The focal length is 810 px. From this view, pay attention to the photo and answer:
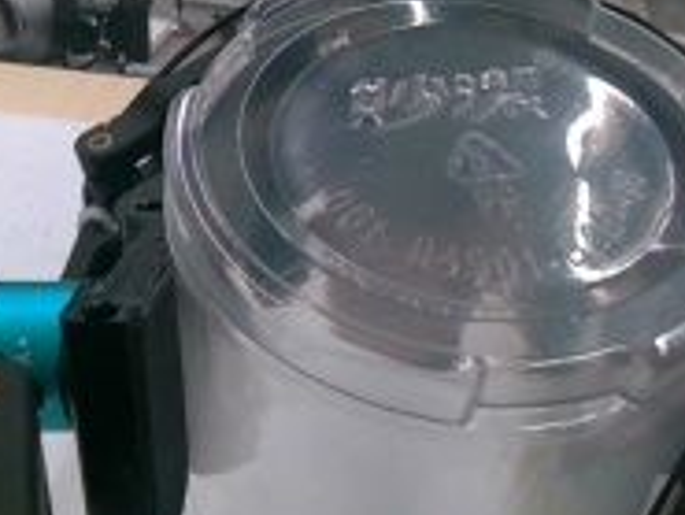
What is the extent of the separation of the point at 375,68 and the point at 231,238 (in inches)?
1.01

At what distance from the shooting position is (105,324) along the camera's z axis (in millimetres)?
74

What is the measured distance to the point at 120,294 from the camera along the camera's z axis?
0.256ft

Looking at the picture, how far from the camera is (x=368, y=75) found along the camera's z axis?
79 mm

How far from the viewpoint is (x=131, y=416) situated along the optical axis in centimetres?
7.7

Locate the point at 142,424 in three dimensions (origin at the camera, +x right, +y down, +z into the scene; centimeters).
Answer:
(-1.9, 1.6, 7.7)

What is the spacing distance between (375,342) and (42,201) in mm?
413

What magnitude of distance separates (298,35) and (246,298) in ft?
0.11

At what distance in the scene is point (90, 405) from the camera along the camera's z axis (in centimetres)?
7.7

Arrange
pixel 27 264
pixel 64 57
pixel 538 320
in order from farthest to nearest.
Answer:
pixel 64 57, pixel 27 264, pixel 538 320

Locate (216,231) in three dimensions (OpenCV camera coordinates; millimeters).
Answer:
(-10, -2, 66)

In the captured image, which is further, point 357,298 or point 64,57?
point 64,57

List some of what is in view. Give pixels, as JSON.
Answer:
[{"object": "clear plastic cup", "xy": [449, 350]}]

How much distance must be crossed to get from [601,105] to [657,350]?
2.7 cm

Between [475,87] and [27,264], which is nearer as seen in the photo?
[475,87]

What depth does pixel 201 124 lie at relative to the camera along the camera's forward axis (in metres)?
0.07

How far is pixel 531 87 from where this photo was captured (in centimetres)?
7.9

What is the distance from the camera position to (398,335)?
0.06 metres
